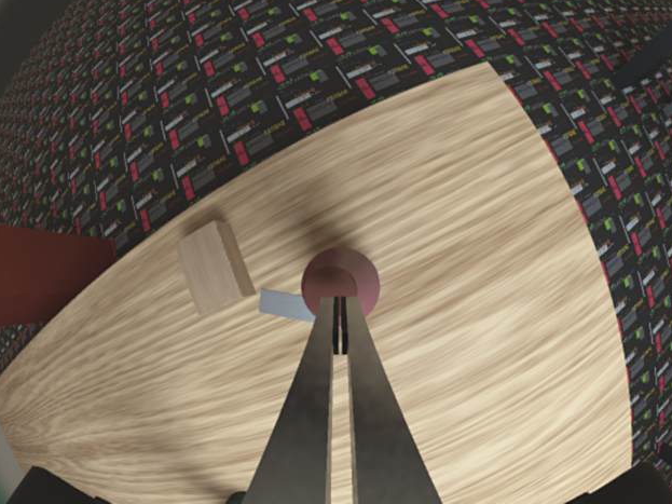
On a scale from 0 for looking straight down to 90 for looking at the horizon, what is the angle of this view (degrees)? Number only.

9

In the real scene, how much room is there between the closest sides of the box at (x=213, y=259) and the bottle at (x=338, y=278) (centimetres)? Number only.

8.1

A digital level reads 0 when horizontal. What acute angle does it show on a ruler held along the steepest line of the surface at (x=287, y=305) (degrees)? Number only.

0

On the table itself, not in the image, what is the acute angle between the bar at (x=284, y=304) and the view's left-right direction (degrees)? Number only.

8

